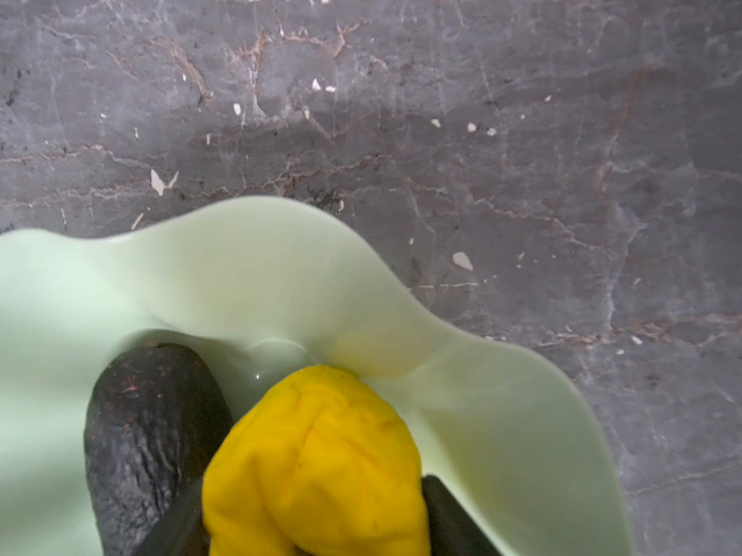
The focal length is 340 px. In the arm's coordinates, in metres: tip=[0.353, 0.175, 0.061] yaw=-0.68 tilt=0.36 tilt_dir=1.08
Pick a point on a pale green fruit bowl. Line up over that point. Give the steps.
Pale green fruit bowl: at (27, 309)
Spot straight below the gripper: (322, 488)
Offset right in the picture ≈ -0.080 m
Offset up in the picture ≈ 0.047 m
Picture right, in the arm's axes = (cos(yaw), sin(yaw)) = (cos(-0.68), sin(-0.68)) = (0.778, -0.629)
Picture up, in the arm's axes = (-sin(yaw), cos(yaw)) = (0.629, 0.778)
Move = offset right × picture right + offset up × picture up = -0.080 × (0.778, -0.629) + 0.047 × (0.629, 0.778) = (-0.033, 0.087) m
Target = tip + move = (0.353, 0.175) + (-0.033, 0.087) = (0.320, 0.262) m
Distance to move = √((-0.033)² + 0.087²) = 0.093 m
Lined up already (within 0.02 m)? 0.093 ≥ 0.02, so no
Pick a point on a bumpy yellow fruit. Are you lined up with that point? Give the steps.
Bumpy yellow fruit: at (314, 471)
Spot straight below the gripper: (322, 488)
Offset right in the picture ≈ 0.000 m
Offset up in the picture ≈ 0.018 m
Picture right, in the arm's axes = (cos(yaw), sin(yaw)) = (cos(-0.68), sin(-0.68)) = (0.778, -0.629)
Picture up, in the arm's axes = (-sin(yaw), cos(yaw)) = (0.629, 0.778)
Move = offset right × picture right + offset up × picture up = 0.000 × (0.778, -0.629) + 0.018 × (0.629, 0.778) = (0.011, 0.014) m
Target = tip + move = (0.353, 0.175) + (0.011, 0.014) = (0.364, 0.189) m
Distance to move = √(0.011² + 0.014²) = 0.018 m
Lined up (within 0.02 m)? 0.018 < 0.02, so yes
